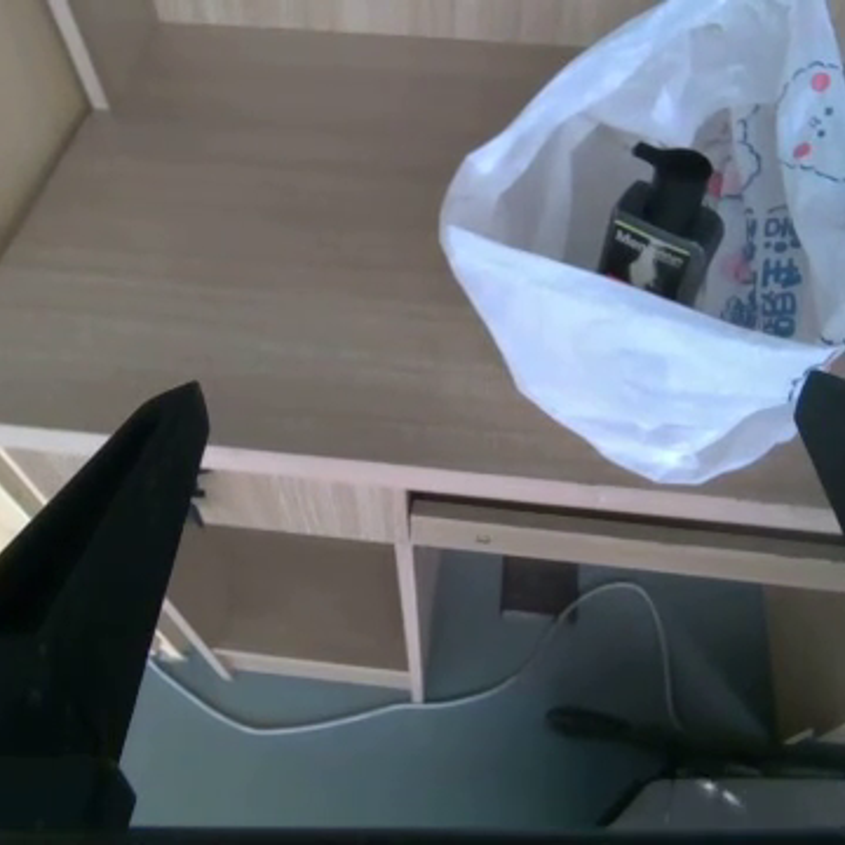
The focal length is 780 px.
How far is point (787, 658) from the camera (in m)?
1.045
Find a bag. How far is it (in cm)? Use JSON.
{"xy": [670, 379], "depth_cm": 41.3}
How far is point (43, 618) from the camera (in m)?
0.083
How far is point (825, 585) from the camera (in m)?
0.581
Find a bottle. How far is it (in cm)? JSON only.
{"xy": [665, 235], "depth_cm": 44.2}
